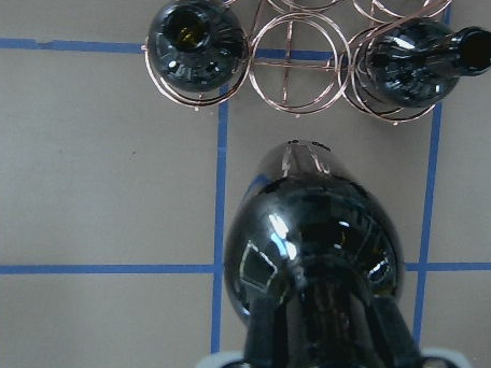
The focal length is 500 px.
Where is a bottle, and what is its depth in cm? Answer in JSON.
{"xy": [195, 39], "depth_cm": 27.2}
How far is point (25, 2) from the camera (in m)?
0.495
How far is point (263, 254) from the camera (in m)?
0.184
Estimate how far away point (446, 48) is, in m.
0.310
